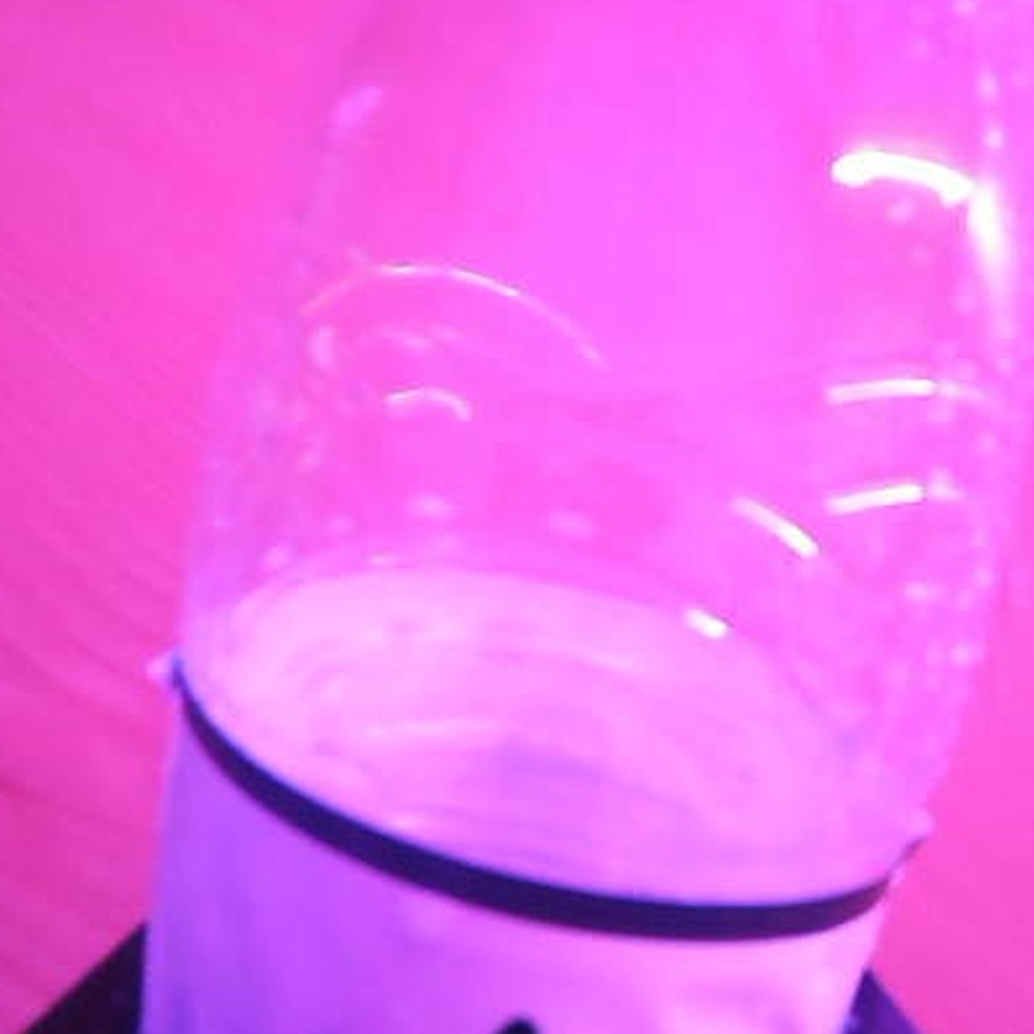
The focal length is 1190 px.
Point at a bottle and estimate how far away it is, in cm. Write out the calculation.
Pixel: (624, 407)
Edges: (209, 468), (995, 550)
Span in pixels = sqrt((995 - 209)^2 + (550 - 468)^2) = 790 px
True span: about 14.6 cm
Depth = focal length * true span / span in pixels = 1190 * 14.6 / 790 = 22.0 cm
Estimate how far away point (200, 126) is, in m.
0.234
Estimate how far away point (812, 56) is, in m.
0.222
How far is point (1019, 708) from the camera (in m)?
0.203
